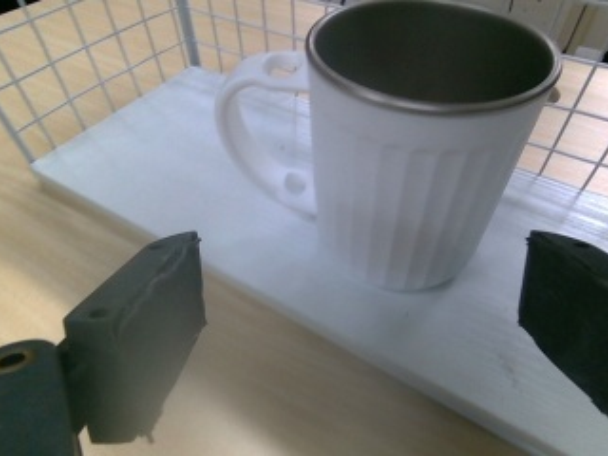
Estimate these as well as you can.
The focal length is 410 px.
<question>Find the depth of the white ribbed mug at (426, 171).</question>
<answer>131 mm.</answer>
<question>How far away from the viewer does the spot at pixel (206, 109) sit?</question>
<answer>306 mm.</answer>
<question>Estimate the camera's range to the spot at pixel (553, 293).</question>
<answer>86 mm.</answer>
